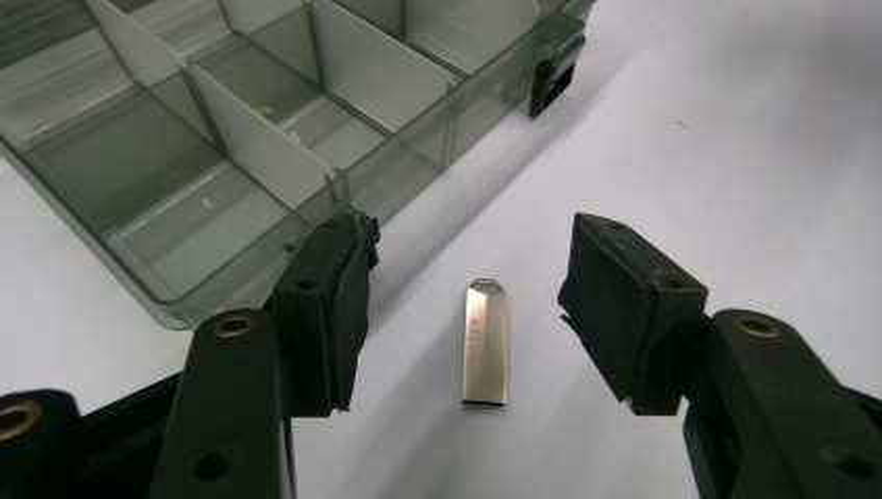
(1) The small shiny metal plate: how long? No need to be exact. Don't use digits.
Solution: Four centimetres
